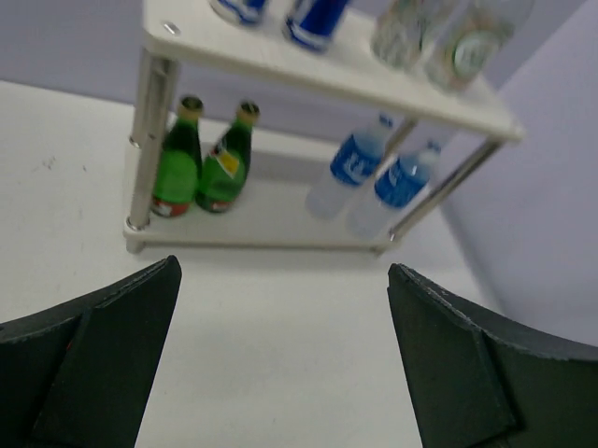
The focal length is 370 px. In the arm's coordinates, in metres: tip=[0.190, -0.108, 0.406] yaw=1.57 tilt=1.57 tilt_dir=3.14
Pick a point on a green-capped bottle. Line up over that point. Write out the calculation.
Green-capped bottle: pixel (179, 170)
Where the gripper would land: (142, 432)
Offset right in the picture ≈ -0.049 m (measured in the arm's xy plane; from this camera angle, the point appears right of the landing spot)
Offset up in the picture ≈ 0.268 m
Picture right, in the arm's axes = (cos(yaw), sin(yaw)) = (cos(1.57), sin(1.57)) = (0.001, 1.000)
Picture up, in the arm's axes = (-sin(yaw), cos(yaw)) = (-1.000, 0.001)
Move = offset right × picture right + offset up × picture up = -0.049 × (0.001, 1.000) + 0.268 × (-1.000, 0.001) = (-0.268, -0.049) m
New position = tip + move = (0.190, -0.108) + (-0.268, -0.049) = (-0.078, -0.157) m
Length of the move = √((-0.268)² + (-0.049)²) = 0.272 m
Lined up before the move (within 0.02 m)? 0.272 ≥ 0.02, so no
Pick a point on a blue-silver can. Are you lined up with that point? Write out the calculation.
Blue-silver can: pixel (239, 18)
Where the gripper would land: (142, 432)
Offset right in the picture ≈ -0.042 m (measured in the arm's xy plane; from this camera angle, the point appears right of the landing spot)
Offset up in the picture ≈ 0.288 m
Picture right, in the arm's axes = (cos(yaw), sin(yaw)) = (cos(1.57), sin(1.57)) = (0.001, 1.000)
Picture up, in the arm's axes = (-sin(yaw), cos(yaw)) = (-1.000, 0.001)
Move = offset right × picture right + offset up × picture up = -0.042 × (0.001, 1.000) + 0.288 × (-1.000, 0.001) = (-0.288, -0.042) m
New position = tip + move = (0.190, -0.108) + (-0.288, -0.042) = (-0.098, -0.150) m
Length of the move = √((-0.288)² + (-0.042)²) = 0.291 m
Lined up (within 0.02 m)? 0.291 ≥ 0.02, so no
